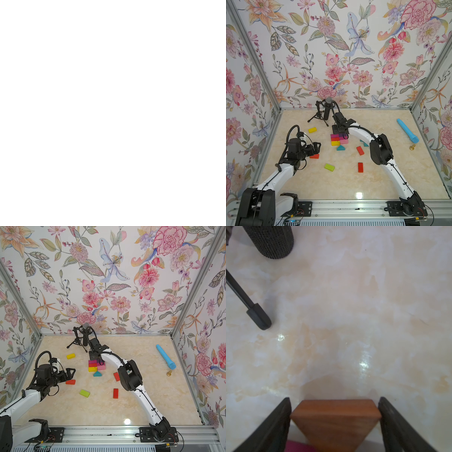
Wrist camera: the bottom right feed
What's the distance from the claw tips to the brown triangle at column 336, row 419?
0.5 inches
